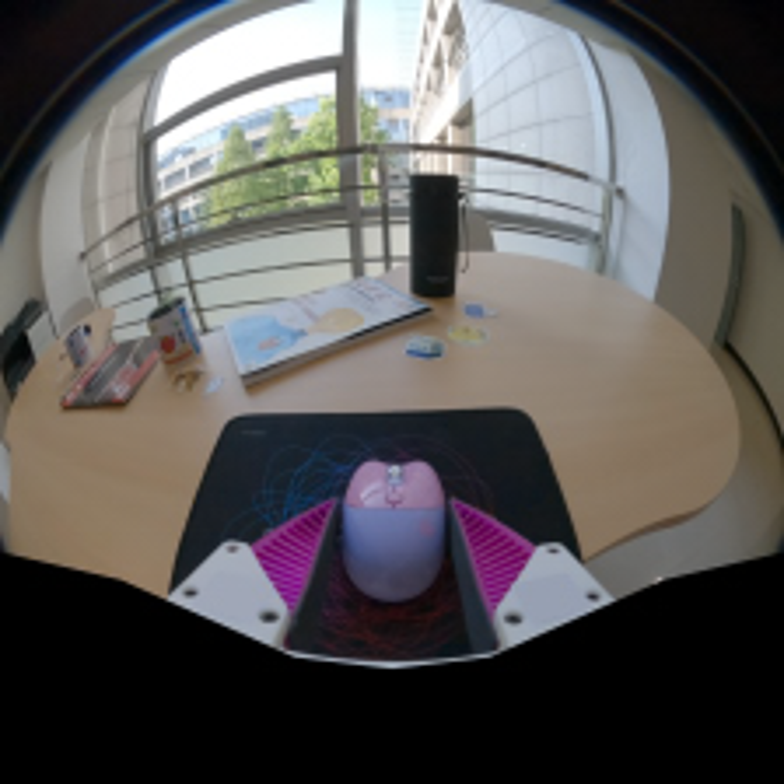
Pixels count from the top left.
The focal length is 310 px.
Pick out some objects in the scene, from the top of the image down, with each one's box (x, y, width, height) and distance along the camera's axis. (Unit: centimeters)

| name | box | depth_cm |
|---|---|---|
| black cylindrical speaker | [410, 175, 48, 123] | 39.3 |
| white book | [224, 276, 206, 109] | 38.1 |
| mug | [147, 298, 56, 66] | 33.5 |
| small sticker | [466, 301, 31, 17] | 46.5 |
| small sticker | [448, 326, 38, 20] | 40.2 |
| small sticker | [406, 336, 38, 24] | 37.7 |
| black mouse pad | [172, 410, 409, 248] | 23.5 |
| pink and purple computer mouse | [343, 462, 101, 140] | 15.7 |

